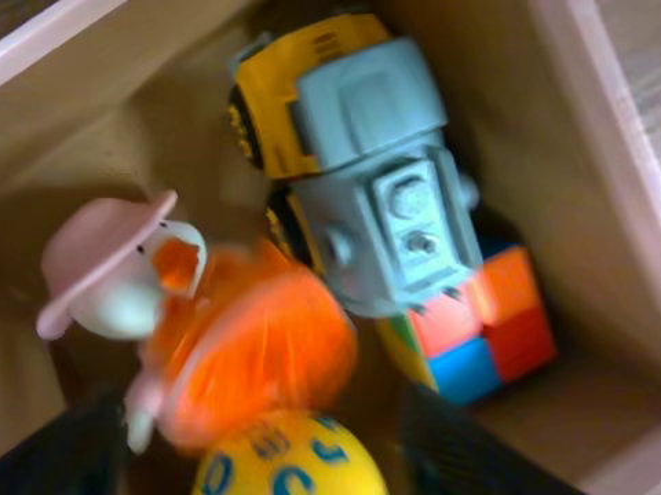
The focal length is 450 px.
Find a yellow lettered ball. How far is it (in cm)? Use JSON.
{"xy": [295, 455], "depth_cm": 13.6}
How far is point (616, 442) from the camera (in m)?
0.143
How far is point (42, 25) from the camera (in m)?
0.084
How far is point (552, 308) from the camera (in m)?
0.170
